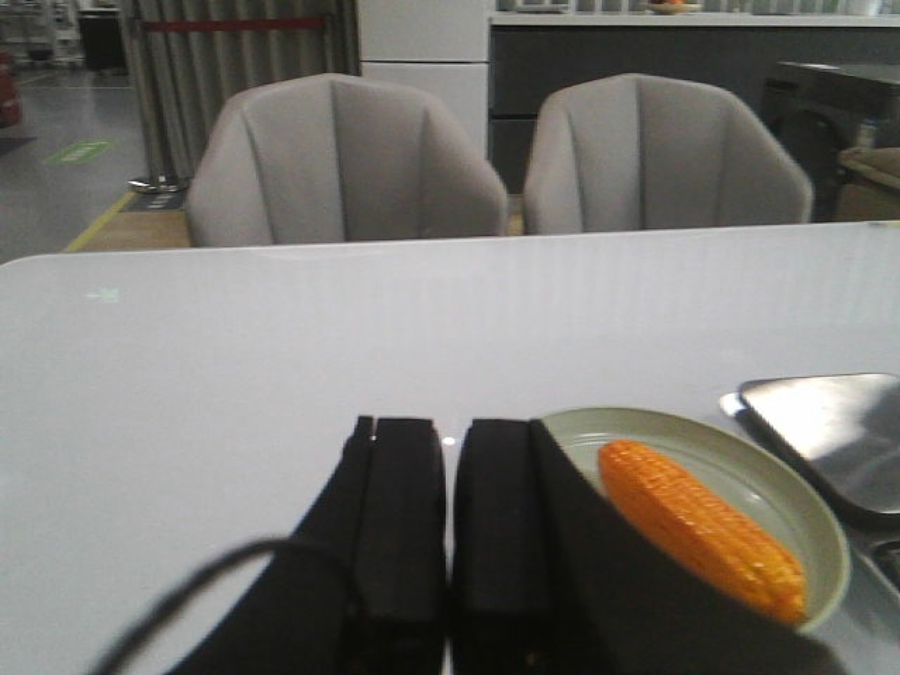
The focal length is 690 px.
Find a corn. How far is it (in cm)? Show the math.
Pixel: (698, 522)
Edge pixels: (598, 452), (803, 608)
Apparent span = sqrt((803 - 598)**2 + (608 - 452)**2) = 258 px
Real span ~ 13.2 cm
Depth = focal length * real span / apparent span = 690 * 13.2 / 258 = 35.3 cm
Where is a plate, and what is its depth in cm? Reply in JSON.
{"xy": [800, 525], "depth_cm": 39.1}
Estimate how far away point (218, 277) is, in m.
0.788
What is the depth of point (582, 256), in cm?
86.2
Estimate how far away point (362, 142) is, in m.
1.141
